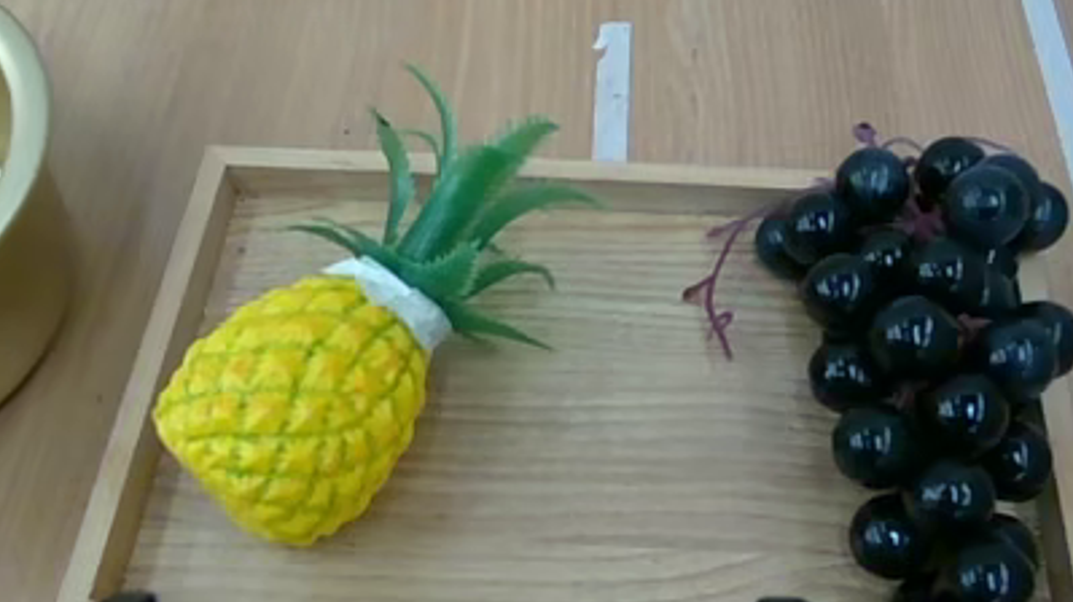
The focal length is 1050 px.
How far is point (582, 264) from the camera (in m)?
0.330
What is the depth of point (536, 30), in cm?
39.7
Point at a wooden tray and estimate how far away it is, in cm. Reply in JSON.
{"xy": [584, 522], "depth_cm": 28.6}
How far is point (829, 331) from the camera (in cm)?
27.7
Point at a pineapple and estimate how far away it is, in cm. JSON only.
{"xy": [286, 409], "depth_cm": 24.1}
